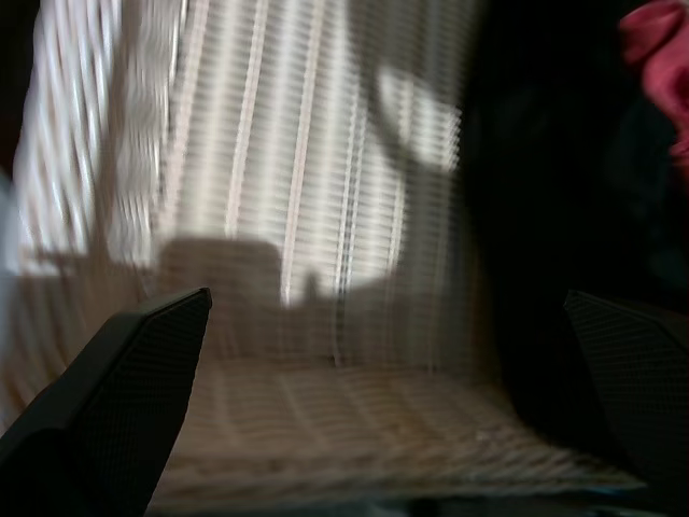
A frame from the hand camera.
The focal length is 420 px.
Q: At what distance from the camera does the surface at (614, 416) appear?
(1) 9 cm
(2) 13 cm
A: (1) 9 cm
Q: Say the depth of the surface at (604, 365).
(1) 6 cm
(2) 9 cm
A: (2) 9 cm
Q: What's the distance from my viewpoint to the surface at (117, 368)?
(1) 4 cm
(2) 12 cm
(3) 7 cm
A: (3) 7 cm
